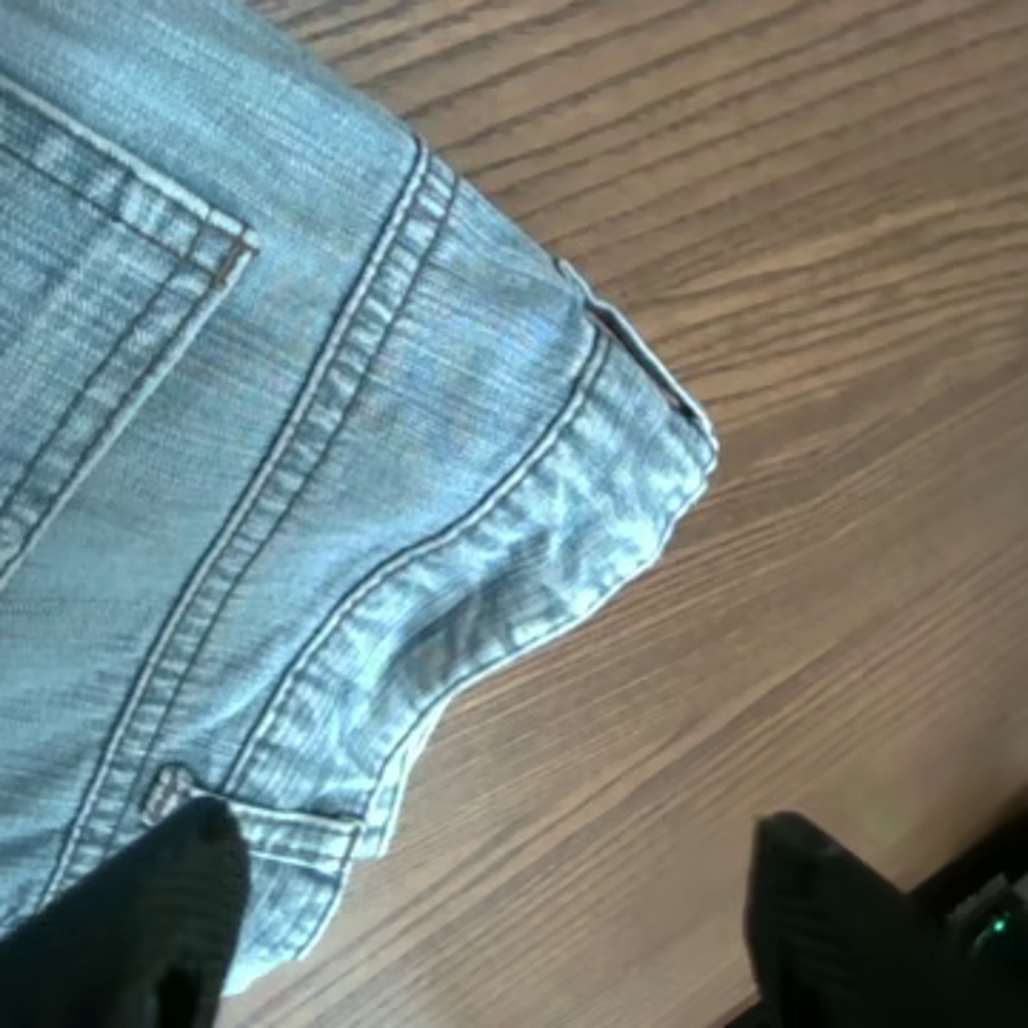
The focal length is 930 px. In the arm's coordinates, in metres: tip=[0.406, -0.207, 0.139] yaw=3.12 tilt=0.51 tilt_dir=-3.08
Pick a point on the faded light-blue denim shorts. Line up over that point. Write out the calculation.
Faded light-blue denim shorts: at (132, 441)
Spot straight below the gripper: (205, 459)
Error right in the image ≈ -0.014 m
Error up in the image ≈ 0.007 m
Image right, in the arm's axes = (cos(yaw), sin(yaw)) = (cos(3.12), sin(3.12)) = (-1.000, 0.022)
Image up, in the arm's axes = (-sin(yaw), cos(yaw)) = (-0.022, -1.000)
Move = error right × image right + error up × image up = -0.014 × (-1.000, 0.022) + 0.007 × (-0.022, -1.000) = (0.014, -0.007) m
Target = tip + move = (0.406, -0.207) + (0.014, -0.007) = (0.420, -0.214) m
Distance to move = √(0.014² + (-0.007)²) = 0.016 m
Lined up before moving (within 0.02 m)? 0.016 < 0.02, so yes
